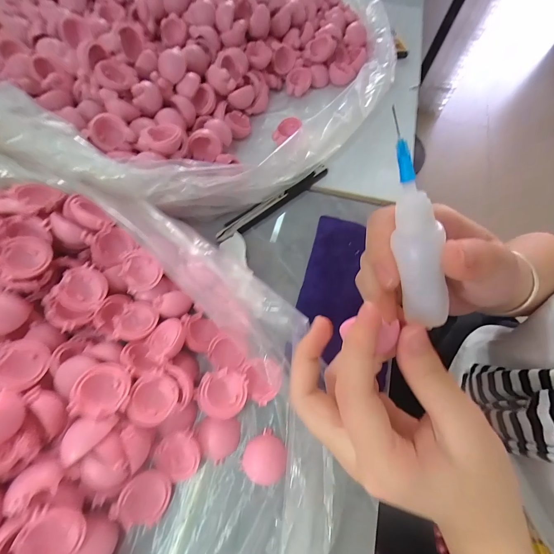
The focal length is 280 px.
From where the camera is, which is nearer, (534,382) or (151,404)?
(151,404)

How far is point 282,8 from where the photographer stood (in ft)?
1.070

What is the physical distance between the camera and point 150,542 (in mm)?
176

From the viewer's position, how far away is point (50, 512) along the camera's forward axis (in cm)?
14.6

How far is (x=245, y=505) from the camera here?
183 mm

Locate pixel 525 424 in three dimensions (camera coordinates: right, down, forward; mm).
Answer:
(172, 102, 197)

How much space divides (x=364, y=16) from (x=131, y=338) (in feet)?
1.589

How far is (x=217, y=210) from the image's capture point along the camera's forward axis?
254 millimetres

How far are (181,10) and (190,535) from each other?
1.533 feet

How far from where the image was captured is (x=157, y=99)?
26.9cm

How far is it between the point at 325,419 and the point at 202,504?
110 mm

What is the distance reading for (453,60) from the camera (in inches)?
54.38

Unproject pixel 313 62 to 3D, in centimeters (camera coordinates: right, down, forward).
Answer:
(4.4, -25.8, 34.3)

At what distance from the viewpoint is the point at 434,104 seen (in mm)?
1480

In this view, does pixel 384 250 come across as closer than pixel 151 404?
Yes

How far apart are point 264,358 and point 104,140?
0.749 ft

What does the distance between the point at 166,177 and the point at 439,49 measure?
59.45 inches

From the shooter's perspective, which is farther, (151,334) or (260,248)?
(260,248)

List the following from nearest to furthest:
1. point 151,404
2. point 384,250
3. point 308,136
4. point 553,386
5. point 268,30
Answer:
point 384,250
point 151,404
point 553,386
point 308,136
point 268,30

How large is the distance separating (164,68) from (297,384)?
311mm

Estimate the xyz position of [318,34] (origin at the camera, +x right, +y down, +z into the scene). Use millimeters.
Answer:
(50, -294, 345)

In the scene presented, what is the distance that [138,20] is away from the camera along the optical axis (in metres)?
0.318

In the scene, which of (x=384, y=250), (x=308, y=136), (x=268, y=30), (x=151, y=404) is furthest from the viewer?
(x=268, y=30)
